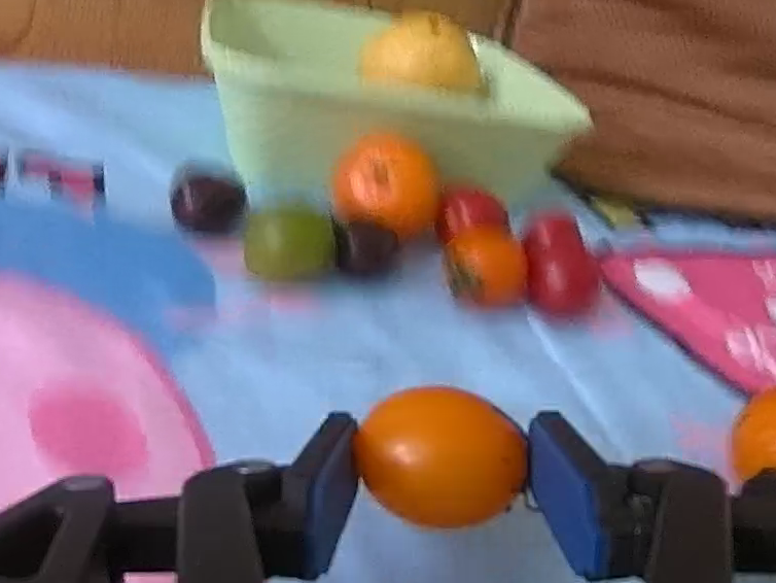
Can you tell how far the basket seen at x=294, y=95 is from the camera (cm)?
28.0 cm
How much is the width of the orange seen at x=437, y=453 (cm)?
3.2 cm
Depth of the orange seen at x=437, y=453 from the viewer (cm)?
14.0 cm
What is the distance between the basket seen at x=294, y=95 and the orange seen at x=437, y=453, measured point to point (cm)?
17.9 cm
